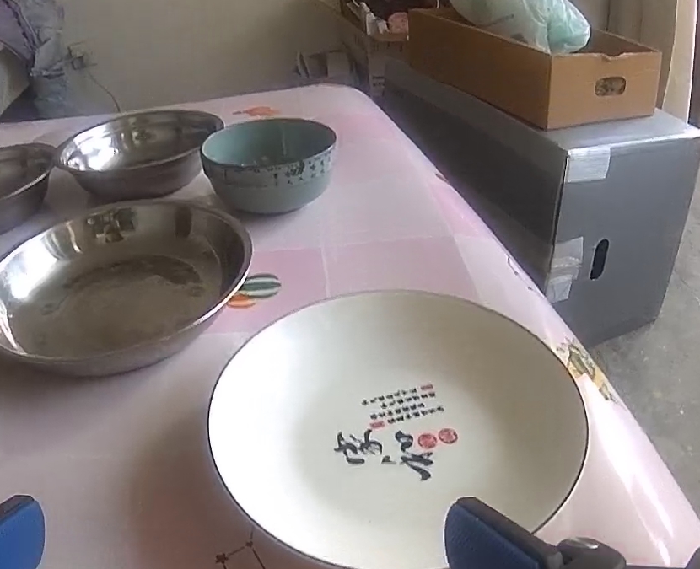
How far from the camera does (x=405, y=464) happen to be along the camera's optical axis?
29.8cm

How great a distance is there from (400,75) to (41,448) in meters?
1.086

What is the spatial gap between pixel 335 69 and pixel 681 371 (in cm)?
129.1

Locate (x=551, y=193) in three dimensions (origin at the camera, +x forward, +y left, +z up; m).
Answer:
(0.917, -0.306, 0.141)

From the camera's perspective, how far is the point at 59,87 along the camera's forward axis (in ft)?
5.973

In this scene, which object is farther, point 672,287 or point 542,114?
point 672,287

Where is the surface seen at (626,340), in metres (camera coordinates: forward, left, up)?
(1.158, -0.548, -0.096)

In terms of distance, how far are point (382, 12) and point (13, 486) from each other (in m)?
1.745

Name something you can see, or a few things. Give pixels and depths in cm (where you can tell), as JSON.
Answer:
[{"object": "cardboard box", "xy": [537, 61], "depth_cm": 88.0}, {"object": "grey cabinet", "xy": [571, 203], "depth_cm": 91.4}, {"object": "teal bowl", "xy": [267, 162]}]

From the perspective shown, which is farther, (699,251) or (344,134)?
(699,251)

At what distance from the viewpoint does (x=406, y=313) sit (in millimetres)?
368

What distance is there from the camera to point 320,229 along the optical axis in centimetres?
50.7

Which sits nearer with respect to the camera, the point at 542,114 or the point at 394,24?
the point at 542,114

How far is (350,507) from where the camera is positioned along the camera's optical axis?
0.277 meters

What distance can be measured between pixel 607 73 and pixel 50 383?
0.913 meters

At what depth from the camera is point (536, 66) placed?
2.904 ft

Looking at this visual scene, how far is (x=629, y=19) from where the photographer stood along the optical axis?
131.6 centimetres

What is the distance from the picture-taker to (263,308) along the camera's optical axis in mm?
421
